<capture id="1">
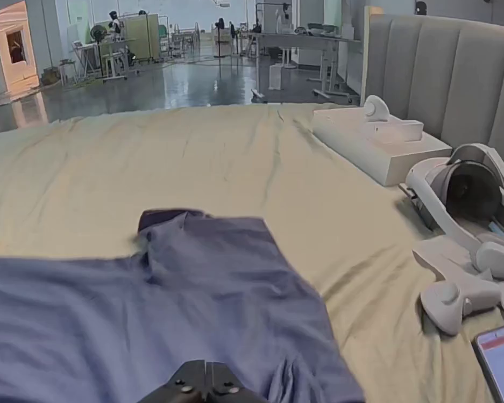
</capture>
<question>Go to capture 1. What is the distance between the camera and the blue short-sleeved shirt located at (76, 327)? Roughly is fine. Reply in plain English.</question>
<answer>Its depth is about 0.26 m.</answer>
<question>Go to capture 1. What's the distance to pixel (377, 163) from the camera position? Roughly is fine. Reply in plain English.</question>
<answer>It's about 0.57 m away.</answer>
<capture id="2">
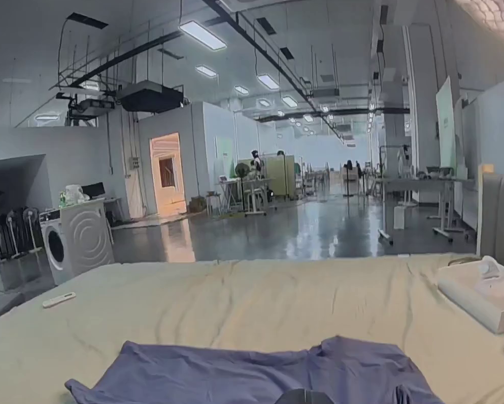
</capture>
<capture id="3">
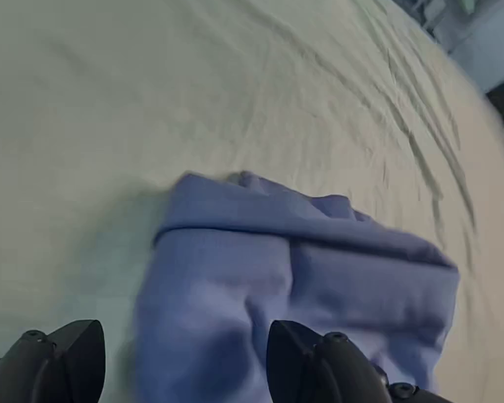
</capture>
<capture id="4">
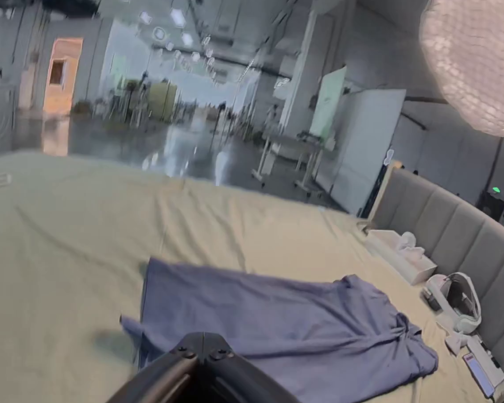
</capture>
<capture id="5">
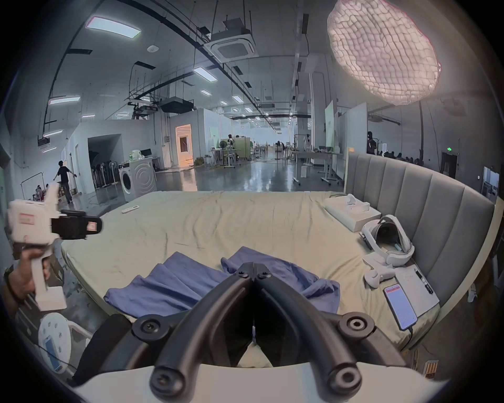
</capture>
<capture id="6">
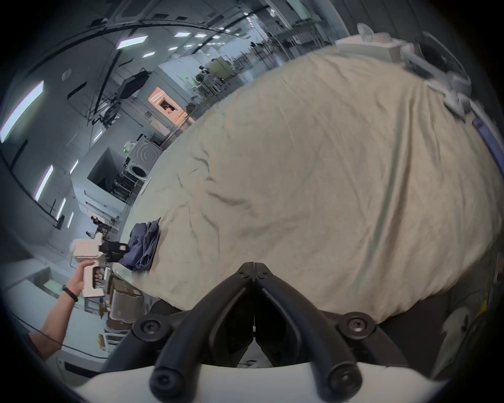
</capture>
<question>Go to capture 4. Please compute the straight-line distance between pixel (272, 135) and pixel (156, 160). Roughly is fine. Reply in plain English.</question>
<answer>Around 1.60 m, point to point.</answer>
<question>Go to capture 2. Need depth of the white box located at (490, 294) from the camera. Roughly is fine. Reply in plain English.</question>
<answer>Around 0.50 m.</answer>
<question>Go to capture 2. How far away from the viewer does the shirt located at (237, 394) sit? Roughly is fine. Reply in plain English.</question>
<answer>I'd say 0.42 m.</answer>
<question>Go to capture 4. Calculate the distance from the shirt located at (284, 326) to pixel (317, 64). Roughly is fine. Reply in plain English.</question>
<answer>Around 6.61 m, point to point.</answer>
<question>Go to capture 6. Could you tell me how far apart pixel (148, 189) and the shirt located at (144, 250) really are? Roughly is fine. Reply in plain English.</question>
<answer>Estimated: 0.64 m.</answer>
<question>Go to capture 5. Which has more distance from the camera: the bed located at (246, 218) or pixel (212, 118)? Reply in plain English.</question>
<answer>pixel (212, 118)</answer>
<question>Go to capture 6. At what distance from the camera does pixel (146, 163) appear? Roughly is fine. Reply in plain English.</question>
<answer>It's roughly 2.25 m from the lens.</answer>
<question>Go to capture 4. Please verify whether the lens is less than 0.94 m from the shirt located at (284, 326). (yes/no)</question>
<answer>Yes.</answer>
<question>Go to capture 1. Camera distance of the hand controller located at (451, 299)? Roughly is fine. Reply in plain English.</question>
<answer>Depth: 0.29 m.</answer>
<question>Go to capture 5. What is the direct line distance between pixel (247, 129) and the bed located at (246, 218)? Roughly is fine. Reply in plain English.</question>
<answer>It comes to 6.99 m.</answer>
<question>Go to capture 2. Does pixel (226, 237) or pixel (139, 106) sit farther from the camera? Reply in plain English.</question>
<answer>The more distant is pixel (139, 106).</answer>
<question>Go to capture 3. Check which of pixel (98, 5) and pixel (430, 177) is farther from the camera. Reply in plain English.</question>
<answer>Pixel (430, 177) is more distant.</answer>
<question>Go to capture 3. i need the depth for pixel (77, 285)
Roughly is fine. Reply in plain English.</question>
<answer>It's 0.13 m away.</answer>
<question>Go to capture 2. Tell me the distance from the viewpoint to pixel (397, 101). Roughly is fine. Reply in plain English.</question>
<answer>Close to 6.44 m.</answer>
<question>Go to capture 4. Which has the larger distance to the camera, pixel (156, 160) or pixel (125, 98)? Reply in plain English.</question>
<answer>The farther one is pixel (125, 98).</answer>
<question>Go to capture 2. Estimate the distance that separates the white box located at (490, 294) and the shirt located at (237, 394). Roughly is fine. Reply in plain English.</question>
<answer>Just about 0.62 m.</answer>
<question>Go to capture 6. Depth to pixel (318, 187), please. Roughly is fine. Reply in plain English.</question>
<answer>0.19 m, roughly.</answer>
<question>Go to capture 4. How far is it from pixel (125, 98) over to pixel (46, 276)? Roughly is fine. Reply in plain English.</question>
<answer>6.59 m</answer>
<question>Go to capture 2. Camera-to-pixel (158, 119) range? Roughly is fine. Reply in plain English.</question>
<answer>I'd say 7.88 m.</answer>
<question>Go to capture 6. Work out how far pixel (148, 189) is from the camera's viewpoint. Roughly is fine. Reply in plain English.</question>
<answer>Roughly 0.81 m.</answer>
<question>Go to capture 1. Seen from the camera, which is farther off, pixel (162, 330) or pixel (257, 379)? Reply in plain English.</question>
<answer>Pixel (162, 330), by depth.</answer>
